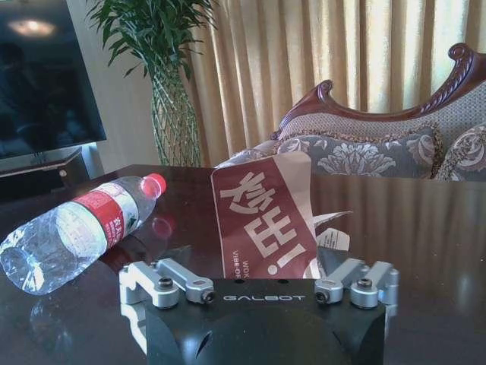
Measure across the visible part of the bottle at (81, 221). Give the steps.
True size ≈ 6.1 cm
Endpoints: (69, 201), (101, 255)
Size in the image = √((101 − 69)² + (255 − 201)²) = 63 px
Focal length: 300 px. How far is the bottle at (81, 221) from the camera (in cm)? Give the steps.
Distance = focal length × true size ÷ size in the image = 300 × 6.1 ÷ 63 = 29.0 cm
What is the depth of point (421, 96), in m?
1.777
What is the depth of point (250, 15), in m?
2.163
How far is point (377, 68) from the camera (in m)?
1.832
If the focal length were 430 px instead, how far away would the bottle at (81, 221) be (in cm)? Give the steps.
Distance = focal length × true size ÷ size in the image = 430 × 6.1 ÷ 63 = 41.6 cm
